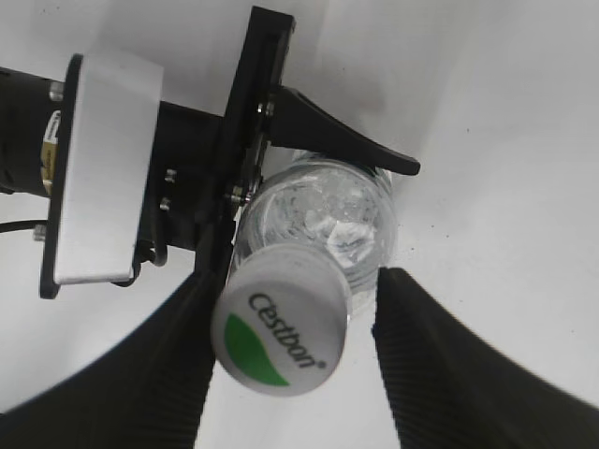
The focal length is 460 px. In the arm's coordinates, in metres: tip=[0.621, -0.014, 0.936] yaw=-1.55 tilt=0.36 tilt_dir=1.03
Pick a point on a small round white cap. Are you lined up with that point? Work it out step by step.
Small round white cap: at (281, 328)
Going straight down, the gripper lands at: (347, 228)
Gap right in the picture ≈ 0.010 m (measured parallel to the ground, though from here the point appears left of the landing spot)
Gap up in the picture ≈ 0.018 m (measured parallel to the ground, though from here the point appears below the landing spot)
Picture right, in the arm's axes = (cos(yaw), sin(yaw)) = (cos(-1.55), sin(-1.55)) = (0.021, -1.000)
Picture up, in the arm's axes = (-sin(yaw), cos(yaw)) = (1.000, 0.021)
Move = gap right · picture right + gap up · picture up = 0.010 · (0.021, -1.000) + 0.018 · (1.000, 0.021) = (0.018, -0.010) m
Target = tip + move = (0.621, -0.014) + (0.018, -0.010) = (0.639, -0.024) m
Length of the move = √(0.018² + (-0.010)²) = 0.021 m
Lined up (within 0.02 m)? 0.021 ≥ 0.02, so no
